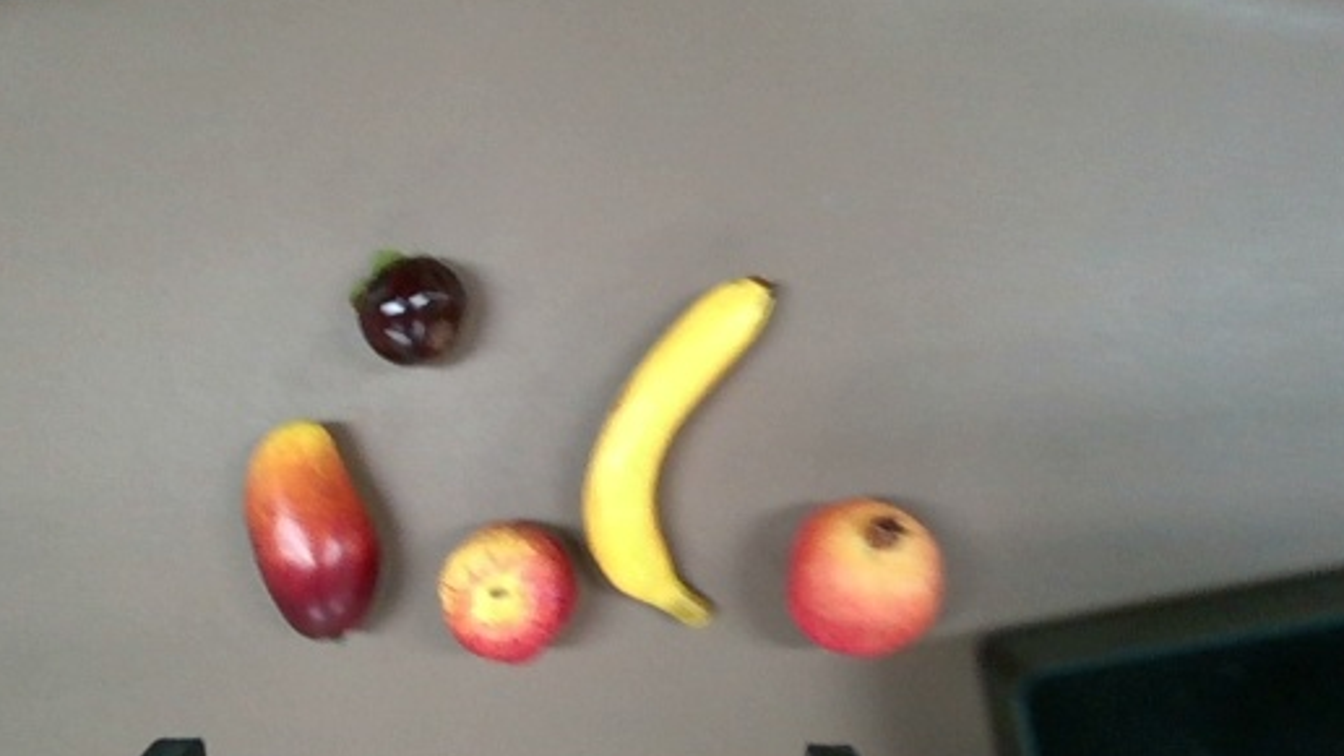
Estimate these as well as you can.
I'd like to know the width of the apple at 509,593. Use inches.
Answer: 2.8 inches
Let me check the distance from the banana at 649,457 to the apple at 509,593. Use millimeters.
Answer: 102 millimeters
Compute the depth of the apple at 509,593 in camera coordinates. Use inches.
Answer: 20.4 inches
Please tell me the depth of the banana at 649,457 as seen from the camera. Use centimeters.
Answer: 53.7 centimeters
